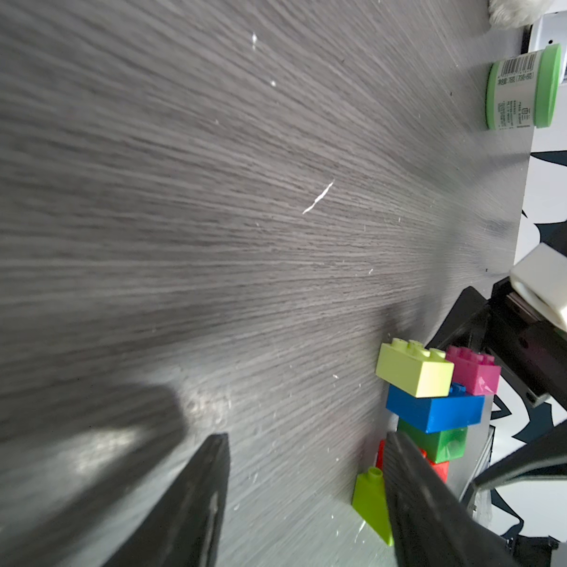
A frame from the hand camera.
From the viewpoint of this photo, the green block located at 369,499 is 0.19 metres away.
The distance separating the lego located at 416,369 and the green block located at 369,499 is roughly 0.09 metres.
Seen from the camera, the lego located at 416,369 lies at a depth of 0.18 metres.
Judging from the image, the lego located at 416,369 is about 0.04 metres long.
